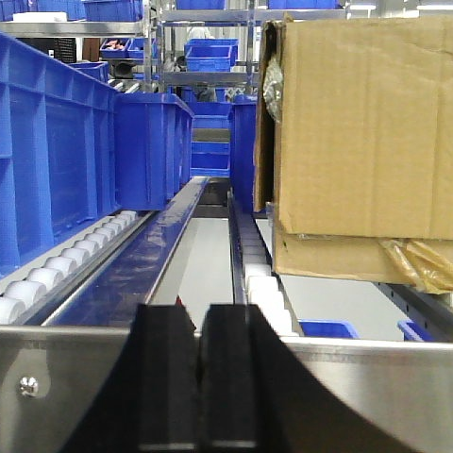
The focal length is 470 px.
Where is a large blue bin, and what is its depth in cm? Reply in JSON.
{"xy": [5, 156], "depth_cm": 31.9}
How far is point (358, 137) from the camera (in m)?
0.344
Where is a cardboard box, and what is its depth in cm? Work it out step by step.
Pixel: (380, 153)
Endpoints: (377, 20), (377, 280)
Span in pixels = 280 - 20 = 260 px
Real span ≈ 19.3 cm
Distance from the camera = focal length × real span / span in pixels = 470 × 19.3 / 260 = 34.9 cm
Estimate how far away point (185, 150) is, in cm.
99.8
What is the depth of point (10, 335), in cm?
20.3
